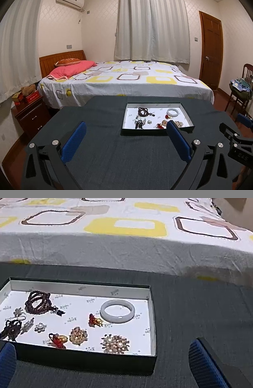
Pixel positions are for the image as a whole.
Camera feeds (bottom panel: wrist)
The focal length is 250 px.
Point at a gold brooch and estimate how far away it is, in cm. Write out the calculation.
Pixel: (116, 343)
Endpoints: (101, 343), (129, 345)
Size in pixels = sqrt((129 - 101)**2 + (345 - 343)**2) = 28 px
True size ~ 4.8 cm
Distance = focal length * true size / size in pixels = 250 * 4.8 / 28 = 42.9 cm
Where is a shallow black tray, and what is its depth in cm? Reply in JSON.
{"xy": [59, 360], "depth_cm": 36.9}
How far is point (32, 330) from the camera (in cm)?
44.4
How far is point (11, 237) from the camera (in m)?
0.774
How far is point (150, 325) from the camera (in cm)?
46.0
